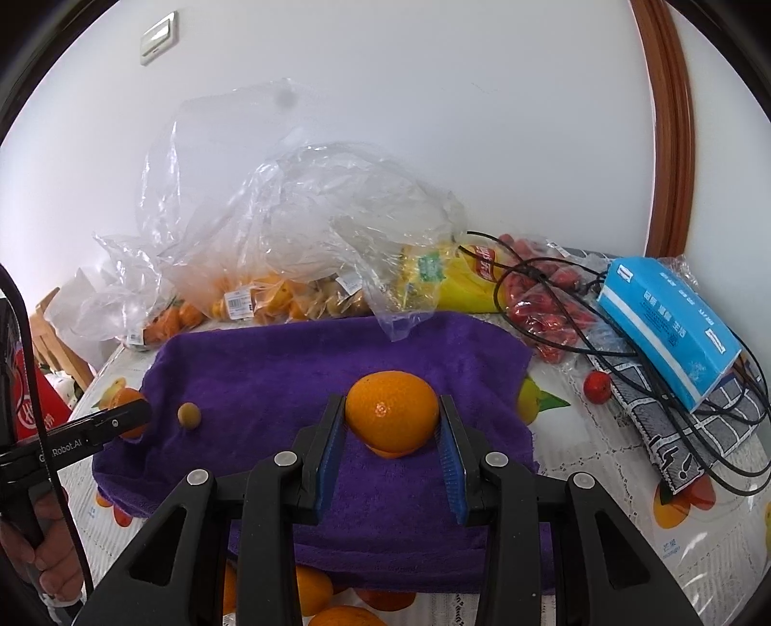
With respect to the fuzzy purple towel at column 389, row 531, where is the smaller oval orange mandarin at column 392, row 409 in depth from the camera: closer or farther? closer
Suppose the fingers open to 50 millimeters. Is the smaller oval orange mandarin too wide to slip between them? Nope.
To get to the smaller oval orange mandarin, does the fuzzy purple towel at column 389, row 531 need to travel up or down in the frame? up
